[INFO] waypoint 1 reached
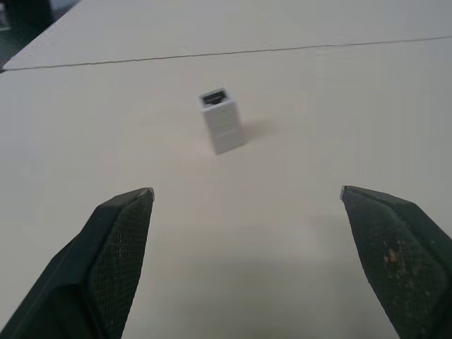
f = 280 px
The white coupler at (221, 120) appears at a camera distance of 15 centimeters.
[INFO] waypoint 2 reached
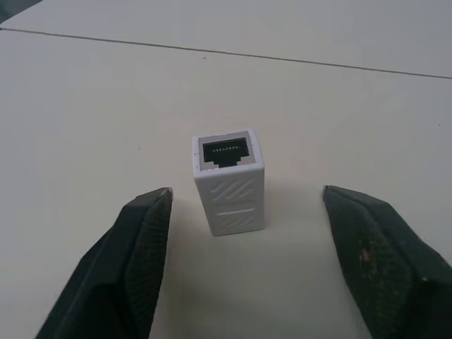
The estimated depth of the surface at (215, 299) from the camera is 9 centimeters.
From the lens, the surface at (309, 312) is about 8 centimeters away.
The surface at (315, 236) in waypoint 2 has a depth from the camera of 10 centimeters.
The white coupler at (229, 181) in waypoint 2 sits 8 centimeters from the camera.
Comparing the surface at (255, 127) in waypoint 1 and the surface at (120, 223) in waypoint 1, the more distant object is the surface at (255, 127) in waypoint 1.
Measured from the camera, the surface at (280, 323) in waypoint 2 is 8 centimeters away.
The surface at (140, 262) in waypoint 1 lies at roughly 9 centimeters from the camera.
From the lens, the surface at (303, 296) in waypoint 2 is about 8 centimeters away.
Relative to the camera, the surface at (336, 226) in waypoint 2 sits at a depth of 9 centimeters.
